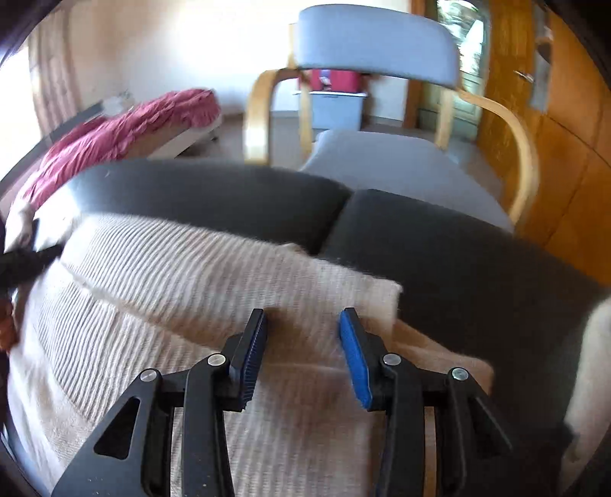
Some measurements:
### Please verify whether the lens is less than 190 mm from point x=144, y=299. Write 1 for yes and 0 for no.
1

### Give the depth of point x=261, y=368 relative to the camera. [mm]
Approximately 103 mm

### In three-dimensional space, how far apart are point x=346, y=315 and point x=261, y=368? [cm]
Approximately 4.9 cm

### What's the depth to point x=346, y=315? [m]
Approximately 0.113 m

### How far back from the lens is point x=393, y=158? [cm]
Approximately 46.5 cm

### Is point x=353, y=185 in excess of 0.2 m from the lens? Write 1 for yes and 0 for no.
1

